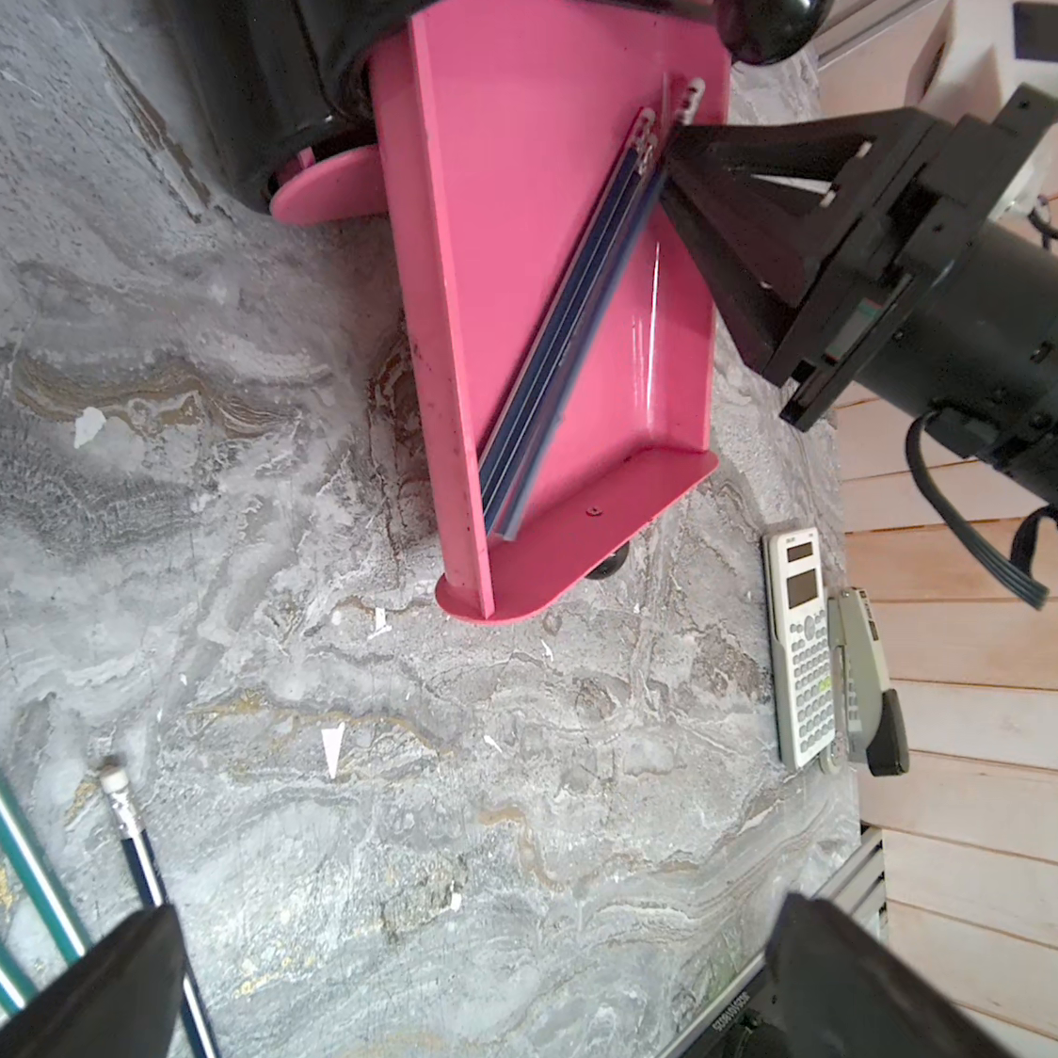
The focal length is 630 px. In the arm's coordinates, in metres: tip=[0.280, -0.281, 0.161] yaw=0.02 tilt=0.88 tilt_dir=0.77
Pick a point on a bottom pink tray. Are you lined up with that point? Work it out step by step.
Bottom pink tray: pixel (510, 87)
Where the gripper would land if it went straight down: (178, 765)
Gap right in the picture ≈ 0.070 m
Gap up in the picture ≈ 0.206 m
Picture right, in the arm's axes = (cos(yaw), sin(yaw)) = (cos(0.02), sin(0.02)) = (1.000, 0.020)
Picture up, in the arm's axes = (-sin(yaw), cos(yaw)) = (-0.020, 1.000)
Move = gap right · picture right + gap up · picture up = 0.070 · (1.000, 0.020) + 0.206 · (-0.020, 1.000) = (0.066, 0.207) m
Target = tip + move = (0.280, -0.281) + (0.066, 0.207) = (0.346, -0.074) m
Length of the move = √(0.066² + 0.207²) = 0.217 m
Lined up (within 0.02 m)? 0.217 ≥ 0.02, so no
